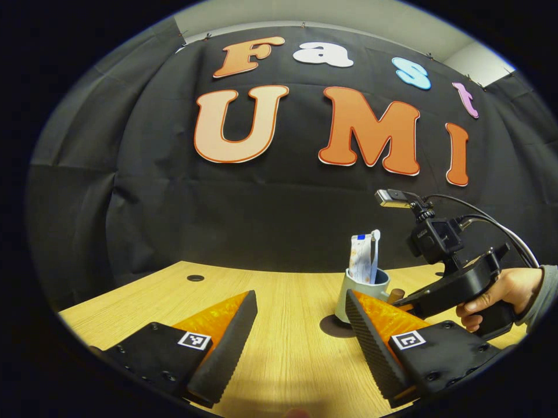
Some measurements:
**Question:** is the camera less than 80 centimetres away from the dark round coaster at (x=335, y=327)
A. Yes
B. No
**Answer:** A

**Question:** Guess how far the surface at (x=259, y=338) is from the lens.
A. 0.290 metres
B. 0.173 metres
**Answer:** A

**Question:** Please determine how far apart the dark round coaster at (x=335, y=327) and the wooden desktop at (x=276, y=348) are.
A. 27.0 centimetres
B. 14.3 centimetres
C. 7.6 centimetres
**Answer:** B

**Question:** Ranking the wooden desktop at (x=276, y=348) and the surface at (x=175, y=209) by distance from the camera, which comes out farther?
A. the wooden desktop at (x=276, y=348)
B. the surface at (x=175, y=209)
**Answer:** B

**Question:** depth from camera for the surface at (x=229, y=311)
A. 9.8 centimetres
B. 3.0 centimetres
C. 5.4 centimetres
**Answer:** A

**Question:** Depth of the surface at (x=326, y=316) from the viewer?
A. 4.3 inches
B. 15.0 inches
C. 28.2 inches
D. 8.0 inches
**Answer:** B

